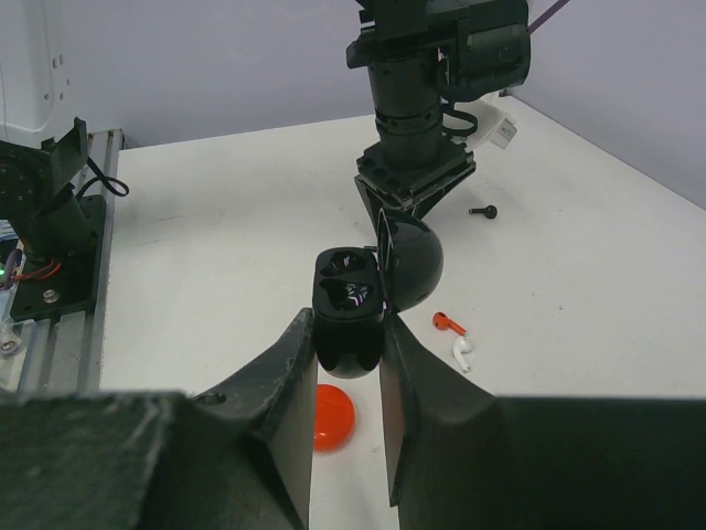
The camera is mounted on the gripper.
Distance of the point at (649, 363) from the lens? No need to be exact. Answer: 36 centimeters
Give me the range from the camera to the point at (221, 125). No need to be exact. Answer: 75 centimeters
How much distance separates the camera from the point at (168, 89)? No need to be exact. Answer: 68 centimeters
